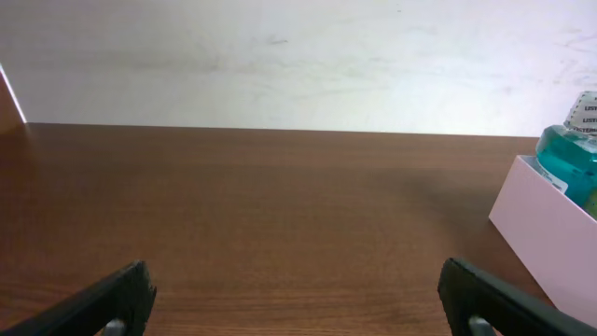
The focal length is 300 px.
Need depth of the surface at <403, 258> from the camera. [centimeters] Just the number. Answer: 32.4
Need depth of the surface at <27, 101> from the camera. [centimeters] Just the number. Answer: 60.5
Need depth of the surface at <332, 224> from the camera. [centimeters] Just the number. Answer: 37.0
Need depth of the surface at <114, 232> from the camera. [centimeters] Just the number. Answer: 34.6
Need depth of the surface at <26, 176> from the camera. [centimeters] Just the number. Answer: 44.7
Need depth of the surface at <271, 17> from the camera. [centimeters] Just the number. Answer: 52.4
